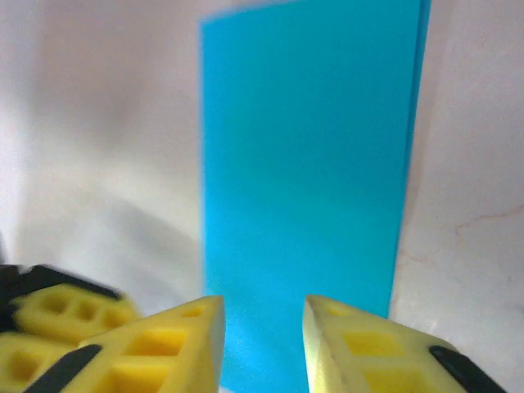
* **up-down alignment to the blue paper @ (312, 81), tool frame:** Up: 5.5 centimeters
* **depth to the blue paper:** 13.0 centimeters
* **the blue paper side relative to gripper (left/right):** Right
